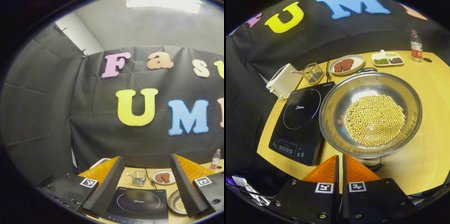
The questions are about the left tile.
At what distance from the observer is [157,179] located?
1.748ft

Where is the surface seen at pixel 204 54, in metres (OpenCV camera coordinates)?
(0.968, -0.811, 0.573)

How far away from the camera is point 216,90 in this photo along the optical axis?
1.741ft

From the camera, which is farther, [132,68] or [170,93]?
[132,68]

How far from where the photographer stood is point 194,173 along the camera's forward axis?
5.8 cm

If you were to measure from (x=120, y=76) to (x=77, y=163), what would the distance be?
3.892 feet

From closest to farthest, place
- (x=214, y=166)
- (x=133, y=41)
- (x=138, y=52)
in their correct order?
(x=214, y=166) < (x=138, y=52) < (x=133, y=41)

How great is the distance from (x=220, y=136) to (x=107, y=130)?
111.8 cm

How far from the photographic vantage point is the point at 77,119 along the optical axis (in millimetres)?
1005

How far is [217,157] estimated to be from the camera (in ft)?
1.159

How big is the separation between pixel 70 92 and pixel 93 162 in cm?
85.9

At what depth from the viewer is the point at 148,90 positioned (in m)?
0.804

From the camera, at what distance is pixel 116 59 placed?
0.976 metres

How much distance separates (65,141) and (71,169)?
0.323 metres

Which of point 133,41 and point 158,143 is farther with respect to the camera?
point 133,41

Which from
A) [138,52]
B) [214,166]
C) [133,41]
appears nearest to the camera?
[214,166]

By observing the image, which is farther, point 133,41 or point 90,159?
point 133,41

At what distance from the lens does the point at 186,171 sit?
0.226 ft

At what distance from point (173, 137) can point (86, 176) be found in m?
0.826

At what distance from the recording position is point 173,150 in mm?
676

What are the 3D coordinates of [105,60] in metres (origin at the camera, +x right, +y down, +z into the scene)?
(-0.124, -0.659, 1.019)

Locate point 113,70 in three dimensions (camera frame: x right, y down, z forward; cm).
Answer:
(-1.7, -49.5, 97.2)

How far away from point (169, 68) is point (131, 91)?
0.464 m
